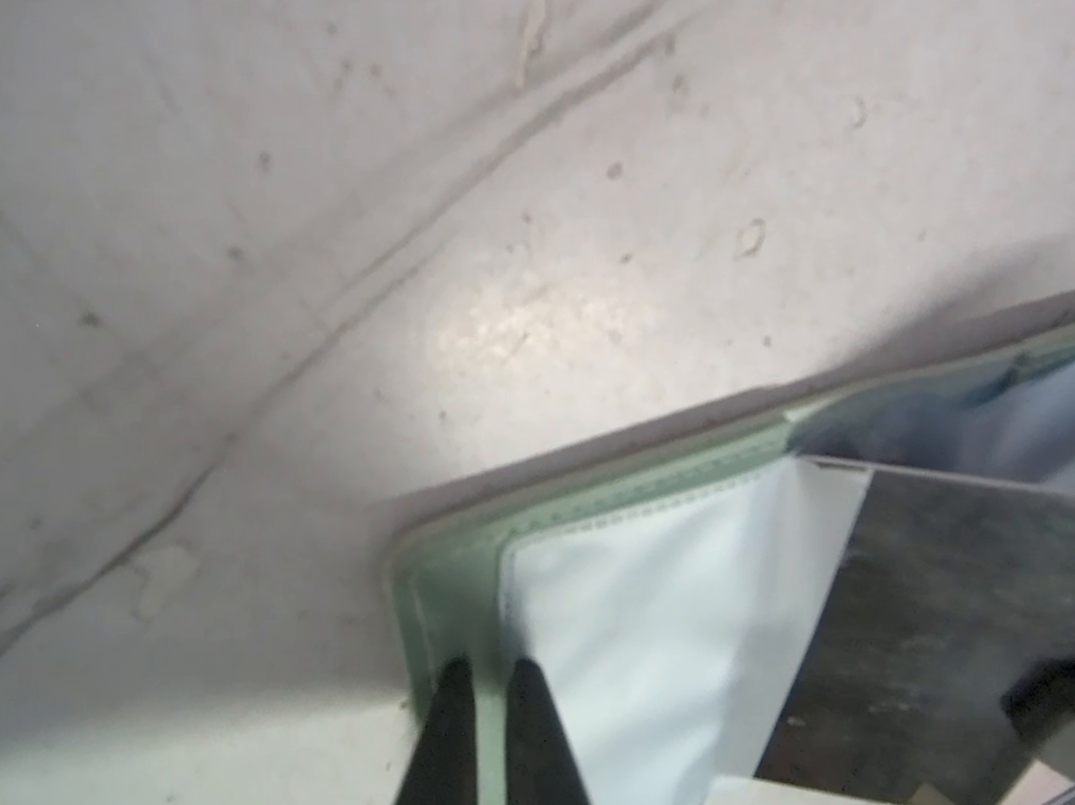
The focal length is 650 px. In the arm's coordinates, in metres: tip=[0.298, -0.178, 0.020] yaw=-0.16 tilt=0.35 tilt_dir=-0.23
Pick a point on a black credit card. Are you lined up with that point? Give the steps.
Black credit card: pixel (997, 609)
Where the gripper would land: (495, 671)
Error right in the image ≈ 0.078 m
Error up in the image ≈ 0.002 m
Image right, in the arm's axes = (cos(yaw), sin(yaw)) = (cos(-0.16), sin(-0.16)) = (0.987, -0.159)
Image up, in the arm's axes = (-sin(yaw), cos(yaw)) = (0.159, 0.987)
Move = error right × image right + error up × image up = 0.078 × (0.987, -0.159) + 0.002 × (0.159, 0.987) = (0.077, -0.010) m
Target = tip + move = (0.298, -0.178) + (0.077, -0.010) = (0.375, -0.188) m
Length of the move = √(0.077² + (-0.010)²) = 0.078 m
Lined up (within 0.02 m)? 0.078 ≥ 0.02, so no
